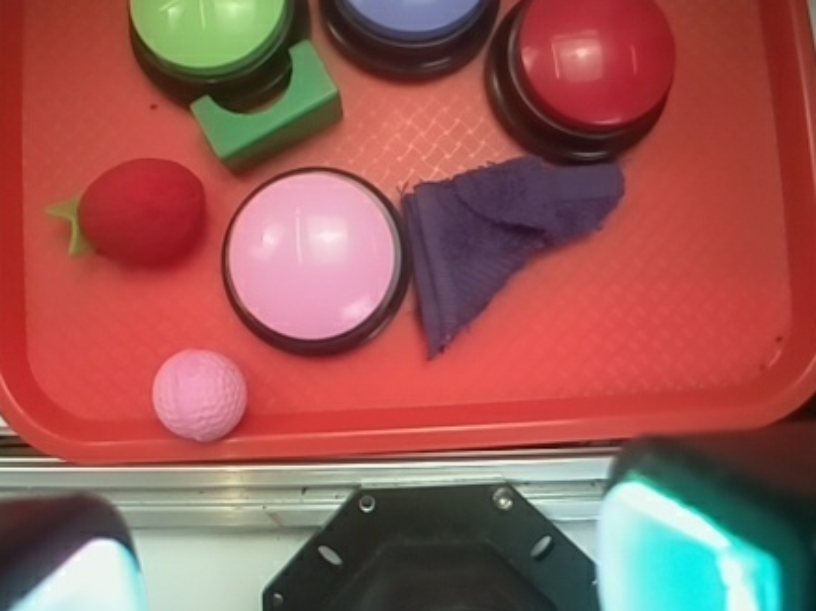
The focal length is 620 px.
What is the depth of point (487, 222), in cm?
27.8
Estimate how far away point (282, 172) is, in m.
0.294
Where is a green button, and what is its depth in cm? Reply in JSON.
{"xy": [209, 0], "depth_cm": 26.2}
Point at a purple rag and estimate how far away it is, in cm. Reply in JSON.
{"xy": [498, 241], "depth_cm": 27.7}
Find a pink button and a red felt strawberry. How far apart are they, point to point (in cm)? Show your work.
Pink button: at (313, 257), depth ≈ 26.3 cm
Red felt strawberry: at (144, 211), depth ≈ 26.1 cm
Offset in the image plane ≈ 7.5 cm
Depth offset = 26.3 - 26.1 = 0.2 cm
Total distance = √(offset in the image plane² + depth offset²) = √(7.5² + 0.2²) = 7.5 cm
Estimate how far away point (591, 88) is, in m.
0.267
